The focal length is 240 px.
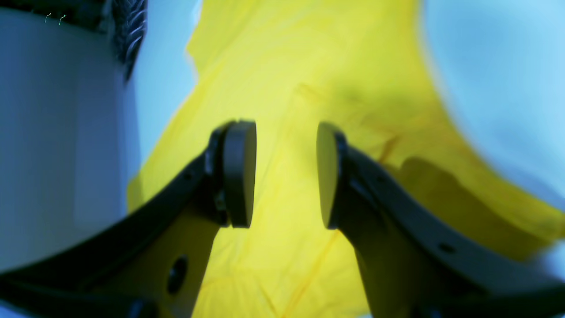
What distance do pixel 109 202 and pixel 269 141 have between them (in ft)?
1.838

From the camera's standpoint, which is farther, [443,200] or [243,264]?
[243,264]

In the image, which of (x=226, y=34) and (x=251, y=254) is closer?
(x=251, y=254)

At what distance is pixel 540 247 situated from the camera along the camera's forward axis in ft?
0.426

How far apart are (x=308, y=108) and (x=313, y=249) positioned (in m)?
0.142

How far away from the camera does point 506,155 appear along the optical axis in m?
0.145

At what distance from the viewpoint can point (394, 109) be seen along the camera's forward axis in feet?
0.641

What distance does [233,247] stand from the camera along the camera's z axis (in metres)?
0.311

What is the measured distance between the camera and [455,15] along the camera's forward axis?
0.571 ft

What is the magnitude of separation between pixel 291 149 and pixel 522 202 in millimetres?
185

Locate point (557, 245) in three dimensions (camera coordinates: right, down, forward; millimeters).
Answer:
(146, 46, 126)

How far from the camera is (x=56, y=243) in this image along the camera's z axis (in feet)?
1.713

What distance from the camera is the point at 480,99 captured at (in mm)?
158

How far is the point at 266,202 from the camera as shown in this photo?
281 millimetres

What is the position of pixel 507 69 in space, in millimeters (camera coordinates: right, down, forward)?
(141, -57, 150)

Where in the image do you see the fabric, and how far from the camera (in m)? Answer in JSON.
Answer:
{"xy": [308, 58], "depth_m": 0.268}

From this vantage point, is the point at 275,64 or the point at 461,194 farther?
the point at 275,64

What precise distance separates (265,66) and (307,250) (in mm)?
231
